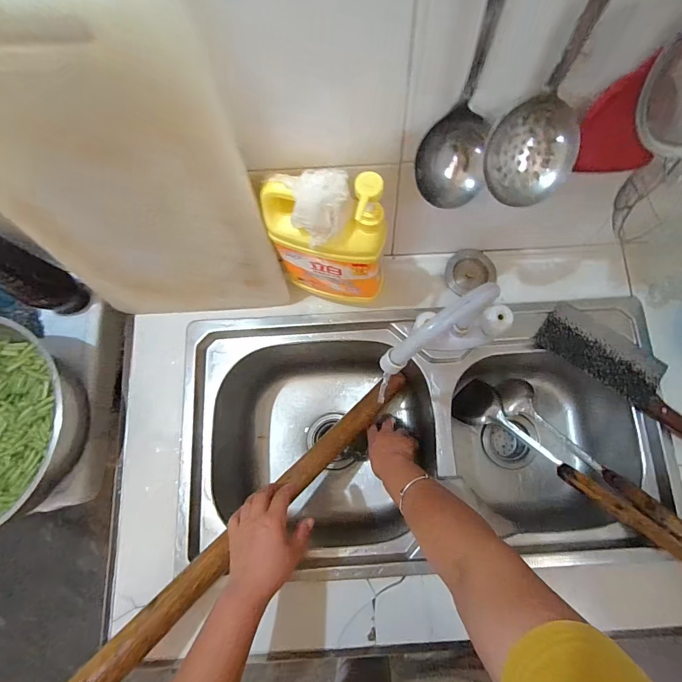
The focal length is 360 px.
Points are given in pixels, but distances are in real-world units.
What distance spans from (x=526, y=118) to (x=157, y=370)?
1.963ft

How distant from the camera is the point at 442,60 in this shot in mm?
333

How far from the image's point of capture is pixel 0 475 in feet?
1.831

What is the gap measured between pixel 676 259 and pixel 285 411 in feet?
2.307

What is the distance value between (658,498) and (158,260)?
80.6 centimetres

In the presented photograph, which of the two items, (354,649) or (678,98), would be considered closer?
(678,98)

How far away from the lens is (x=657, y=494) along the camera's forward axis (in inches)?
18.90

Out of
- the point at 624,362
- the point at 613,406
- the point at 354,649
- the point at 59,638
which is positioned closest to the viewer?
the point at 354,649

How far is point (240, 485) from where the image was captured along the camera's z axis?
2.217 feet

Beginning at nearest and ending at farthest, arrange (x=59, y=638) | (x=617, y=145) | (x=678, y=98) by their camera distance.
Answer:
(x=678, y=98) < (x=617, y=145) < (x=59, y=638)

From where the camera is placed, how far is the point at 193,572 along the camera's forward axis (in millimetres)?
472

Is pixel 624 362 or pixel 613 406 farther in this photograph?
pixel 613 406

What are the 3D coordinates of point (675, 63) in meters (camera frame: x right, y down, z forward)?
(0.286, -0.233, 0.309)

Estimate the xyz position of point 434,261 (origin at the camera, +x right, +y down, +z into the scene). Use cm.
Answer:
(16.2, -13.0, 61.8)

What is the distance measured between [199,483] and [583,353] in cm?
62.4

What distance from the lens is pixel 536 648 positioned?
22.3 centimetres

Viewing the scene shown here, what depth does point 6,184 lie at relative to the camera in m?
0.435

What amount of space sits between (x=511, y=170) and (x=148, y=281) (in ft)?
1.713

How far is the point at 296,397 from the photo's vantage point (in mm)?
745

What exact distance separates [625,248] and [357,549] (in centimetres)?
64.6

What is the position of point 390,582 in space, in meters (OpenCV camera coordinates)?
(0.072, 0.344, 0.481)

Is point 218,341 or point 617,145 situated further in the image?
point 218,341

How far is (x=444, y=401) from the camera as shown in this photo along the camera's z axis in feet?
1.838
